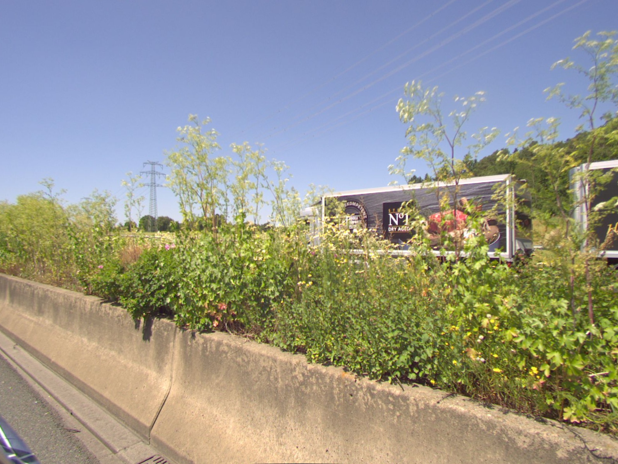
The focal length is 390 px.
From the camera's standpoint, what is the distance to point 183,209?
3.91 metres

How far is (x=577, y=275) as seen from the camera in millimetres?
2045

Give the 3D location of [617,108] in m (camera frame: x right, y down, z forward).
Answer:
(1.61, -0.62, 2.04)

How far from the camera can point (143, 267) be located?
11.2ft

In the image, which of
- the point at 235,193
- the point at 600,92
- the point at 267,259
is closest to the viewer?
the point at 600,92

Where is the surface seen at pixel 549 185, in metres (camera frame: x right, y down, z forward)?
(1.04, -0.20, 1.70)

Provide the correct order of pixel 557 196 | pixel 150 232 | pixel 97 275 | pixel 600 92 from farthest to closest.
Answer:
pixel 150 232 → pixel 97 275 → pixel 600 92 → pixel 557 196

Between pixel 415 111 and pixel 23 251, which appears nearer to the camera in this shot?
pixel 415 111

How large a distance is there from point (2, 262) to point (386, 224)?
331 inches

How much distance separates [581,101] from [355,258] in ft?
4.88

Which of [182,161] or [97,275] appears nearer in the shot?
[182,161]

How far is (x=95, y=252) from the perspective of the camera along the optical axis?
4.88 meters

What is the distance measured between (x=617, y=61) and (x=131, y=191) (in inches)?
154

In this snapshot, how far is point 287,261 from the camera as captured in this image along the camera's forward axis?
2964 mm

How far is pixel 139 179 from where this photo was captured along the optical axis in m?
3.86

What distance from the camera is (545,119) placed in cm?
177

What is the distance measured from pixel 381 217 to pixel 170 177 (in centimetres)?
189

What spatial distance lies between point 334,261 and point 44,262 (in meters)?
6.17

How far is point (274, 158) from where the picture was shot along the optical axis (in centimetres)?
357

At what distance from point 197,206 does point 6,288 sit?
583 centimetres

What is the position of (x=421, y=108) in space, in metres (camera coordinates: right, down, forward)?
(0.73, -0.78, 2.54)

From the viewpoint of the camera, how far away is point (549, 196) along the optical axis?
1881 mm

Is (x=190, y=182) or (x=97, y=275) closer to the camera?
(x=190, y=182)
